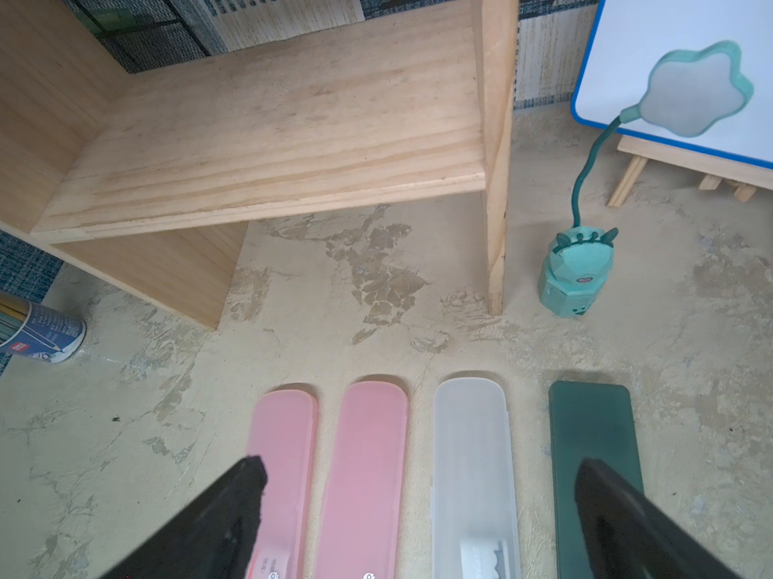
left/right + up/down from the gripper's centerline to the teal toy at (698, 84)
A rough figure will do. 15 cm right / 10 cm up
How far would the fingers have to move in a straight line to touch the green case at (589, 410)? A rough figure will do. 28 cm
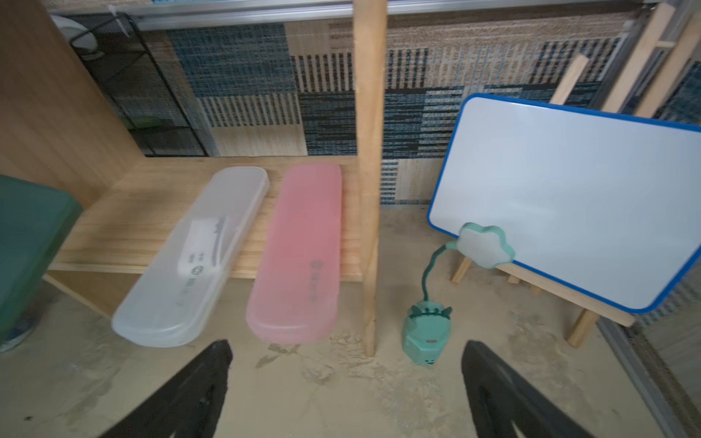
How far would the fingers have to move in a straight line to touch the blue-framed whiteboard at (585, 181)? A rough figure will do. 39 cm
